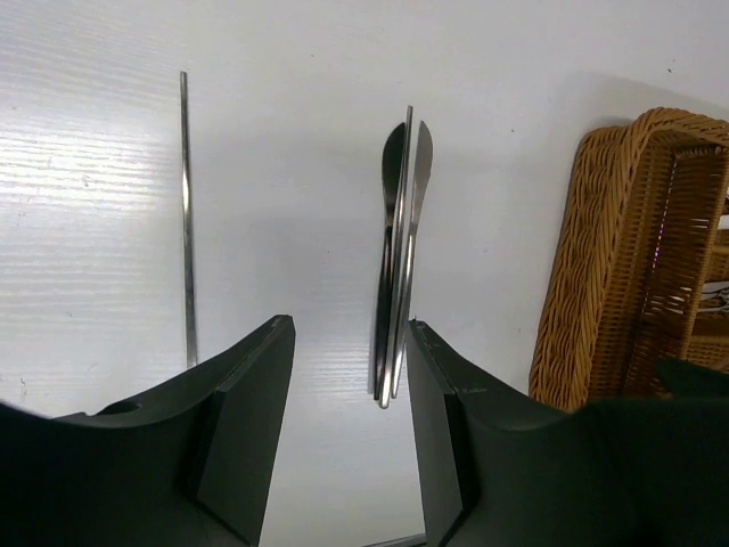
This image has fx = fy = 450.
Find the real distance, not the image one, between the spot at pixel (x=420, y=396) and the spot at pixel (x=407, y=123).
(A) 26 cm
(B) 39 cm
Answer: A
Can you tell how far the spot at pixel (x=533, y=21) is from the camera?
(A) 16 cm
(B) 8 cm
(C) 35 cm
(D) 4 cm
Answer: C
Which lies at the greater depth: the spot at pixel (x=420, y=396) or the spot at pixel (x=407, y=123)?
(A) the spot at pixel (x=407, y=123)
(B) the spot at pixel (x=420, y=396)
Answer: A
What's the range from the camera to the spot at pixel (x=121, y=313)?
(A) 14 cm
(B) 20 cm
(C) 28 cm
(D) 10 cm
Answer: C
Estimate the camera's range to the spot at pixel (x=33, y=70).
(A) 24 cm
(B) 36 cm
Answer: A
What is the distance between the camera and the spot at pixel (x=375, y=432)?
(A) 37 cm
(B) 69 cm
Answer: A
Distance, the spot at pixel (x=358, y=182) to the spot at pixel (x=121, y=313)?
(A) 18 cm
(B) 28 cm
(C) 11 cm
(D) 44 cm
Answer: A
